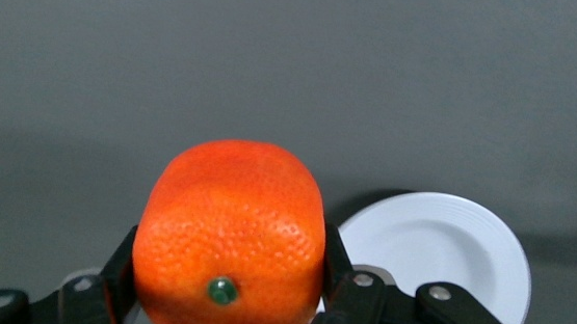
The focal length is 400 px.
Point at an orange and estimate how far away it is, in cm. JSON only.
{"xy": [229, 247], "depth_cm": 12.3}
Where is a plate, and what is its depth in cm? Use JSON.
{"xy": [425, 237], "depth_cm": 41.8}
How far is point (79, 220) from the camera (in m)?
0.409
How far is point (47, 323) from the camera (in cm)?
10.3
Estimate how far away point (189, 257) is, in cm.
12.3
